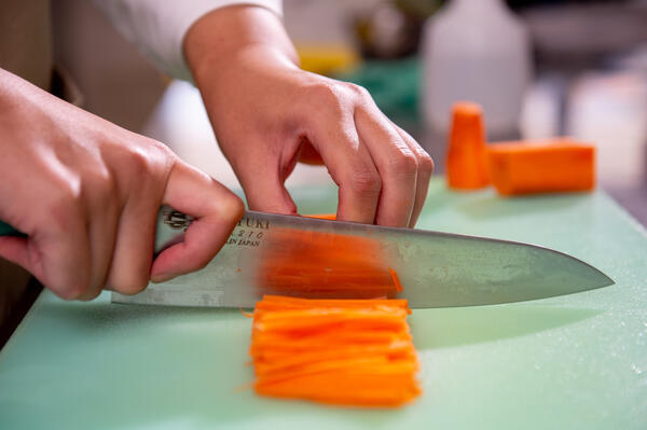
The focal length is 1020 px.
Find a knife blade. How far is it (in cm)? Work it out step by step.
Position in the image: (362, 259)
Endpoints: (112, 293), (613, 280)
Size in pixels = sqrt((613 - 112)**2 + (293 - 280)**2) = 501 px
True size ~ 20.5 cm
Distance from the camera = focal length * true size / size in pixels = 1020 * 20.5 / 501 = 41.7 cm
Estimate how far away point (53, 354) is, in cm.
39.7
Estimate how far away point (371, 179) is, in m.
0.411
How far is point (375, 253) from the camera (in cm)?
41.7
